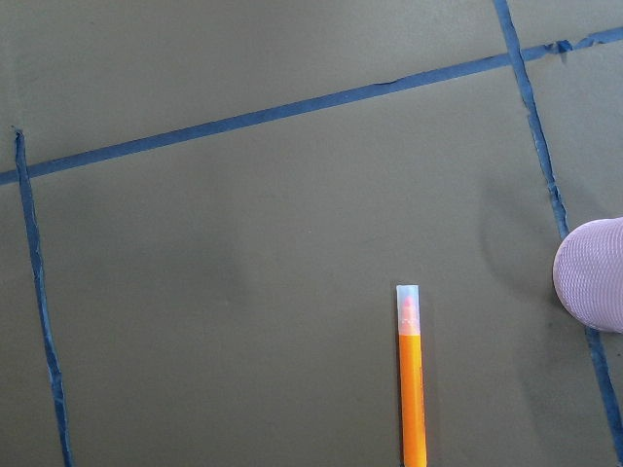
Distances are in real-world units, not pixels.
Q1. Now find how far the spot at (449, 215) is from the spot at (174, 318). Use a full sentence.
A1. The actual distance between the spot at (174, 318) and the spot at (449, 215) is close to 22.4 centimeters.

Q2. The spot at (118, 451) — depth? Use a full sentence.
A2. Looking through the camera, the spot at (118, 451) is about 33.9 centimeters away.

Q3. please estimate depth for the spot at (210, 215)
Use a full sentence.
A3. The picture puts the spot at (210, 215) at a depth of 35.3 centimeters.

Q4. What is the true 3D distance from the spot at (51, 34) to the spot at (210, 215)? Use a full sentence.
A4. The distance separating the spot at (51, 34) and the spot at (210, 215) is roughly 20.5 centimeters.

